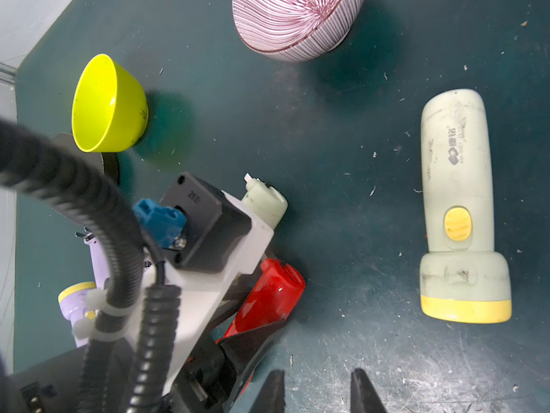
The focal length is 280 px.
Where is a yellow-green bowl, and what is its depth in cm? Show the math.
Pixel: (119, 114)
Edges: (109, 57), (109, 151)
Size in pixels = 151 - 57 = 94 px
Actual size ≈ 11.2 cm
Depth = focal length * actual size / size in pixels = 280 * 11.2 / 94 = 33.4 cm
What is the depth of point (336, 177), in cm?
23.1
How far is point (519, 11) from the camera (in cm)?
17.6
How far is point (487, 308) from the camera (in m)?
0.138
